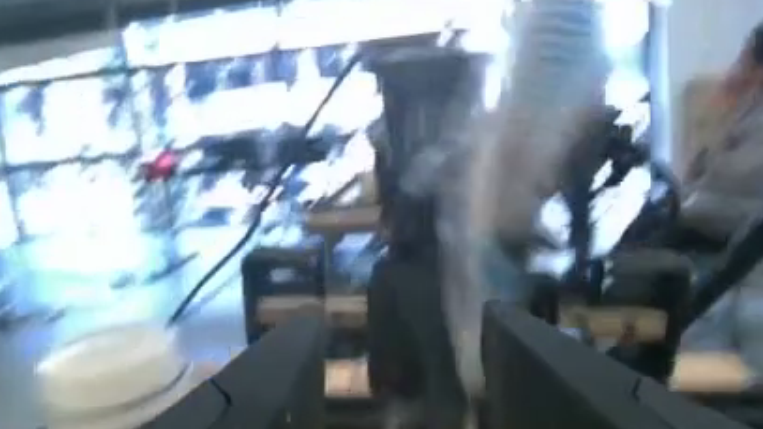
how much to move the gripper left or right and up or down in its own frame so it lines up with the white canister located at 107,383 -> Left: 18.6 cm and down: 20.6 cm.
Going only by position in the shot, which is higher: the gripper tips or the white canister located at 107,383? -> The gripper tips.
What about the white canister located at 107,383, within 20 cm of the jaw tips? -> No.
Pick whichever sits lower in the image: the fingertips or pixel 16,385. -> Pixel 16,385.
